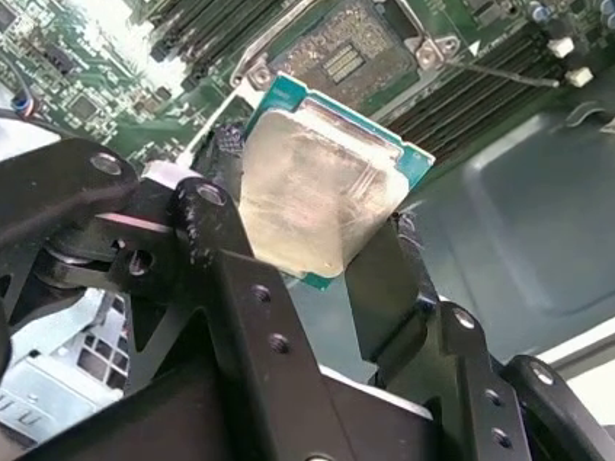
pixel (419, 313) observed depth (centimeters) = 12.7
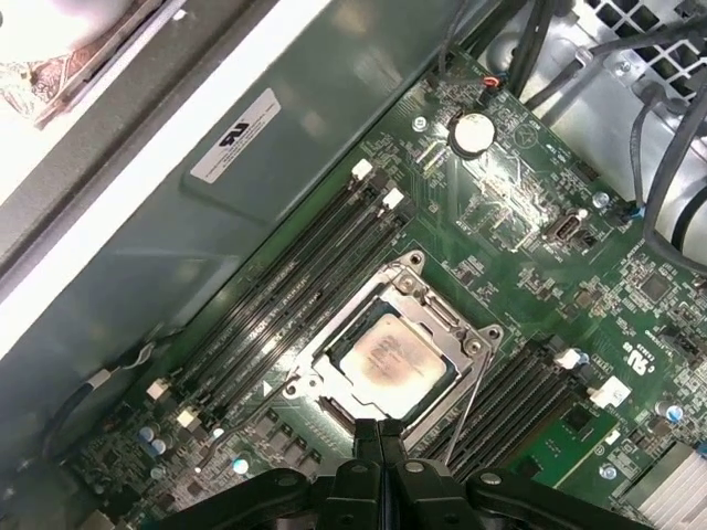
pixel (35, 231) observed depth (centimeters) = 7.9
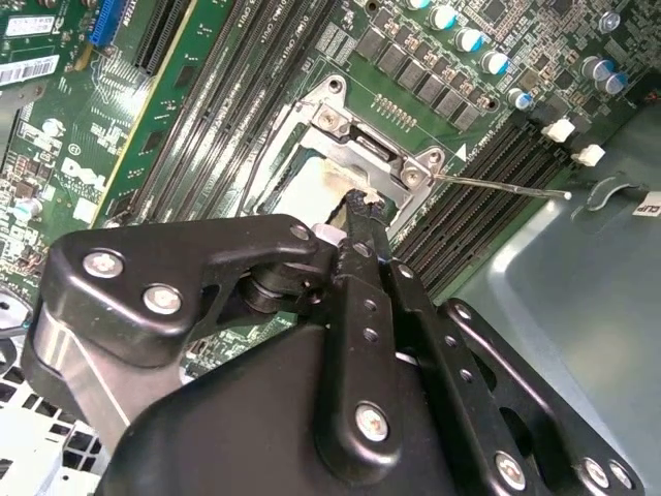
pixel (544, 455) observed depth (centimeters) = 8.7
